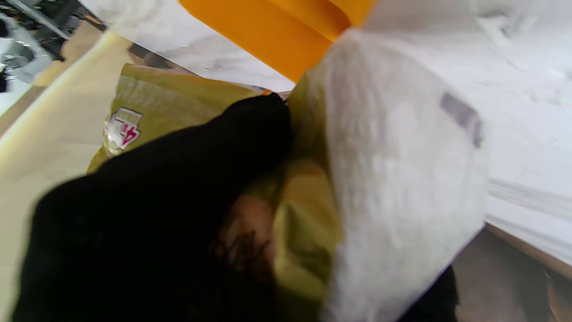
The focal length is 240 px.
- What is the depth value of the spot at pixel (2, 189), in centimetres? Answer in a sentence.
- The range from the camera to the spot at pixel (2, 189) is 67.1 centimetres.
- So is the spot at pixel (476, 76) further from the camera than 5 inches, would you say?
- Yes
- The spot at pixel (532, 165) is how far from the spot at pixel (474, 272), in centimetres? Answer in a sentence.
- The spot at pixel (474, 272) and the spot at pixel (532, 165) are 27.3 centimetres apart.
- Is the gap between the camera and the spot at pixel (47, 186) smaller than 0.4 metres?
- No
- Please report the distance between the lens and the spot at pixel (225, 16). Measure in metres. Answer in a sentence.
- The camera sees the spot at pixel (225, 16) at a depth of 0.242 metres.
